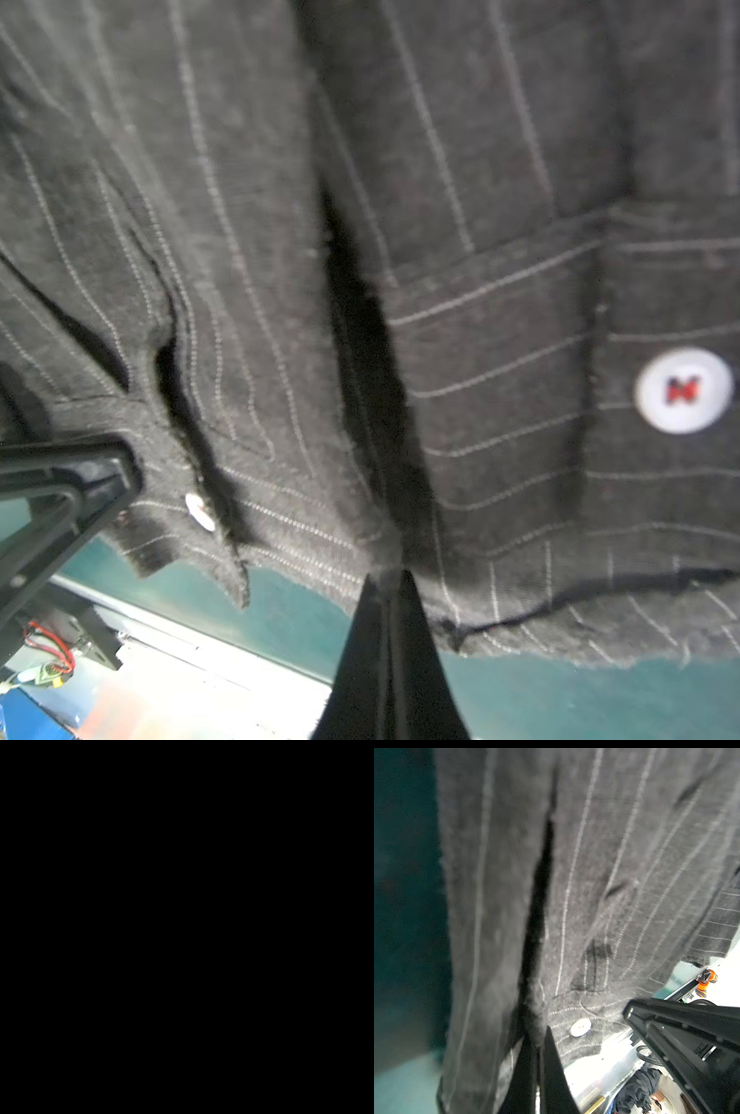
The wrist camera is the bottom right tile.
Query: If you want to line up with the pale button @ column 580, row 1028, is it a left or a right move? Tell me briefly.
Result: Right!
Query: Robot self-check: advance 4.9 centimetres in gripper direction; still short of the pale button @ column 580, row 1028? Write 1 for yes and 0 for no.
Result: 0
